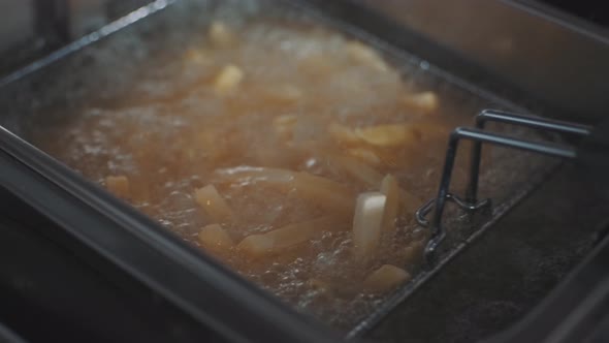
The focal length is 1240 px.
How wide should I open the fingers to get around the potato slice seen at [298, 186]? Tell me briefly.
The potato slice seen at [298, 186]: about 1.0cm.
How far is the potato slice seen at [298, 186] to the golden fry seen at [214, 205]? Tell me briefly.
I'd say 3.7cm.
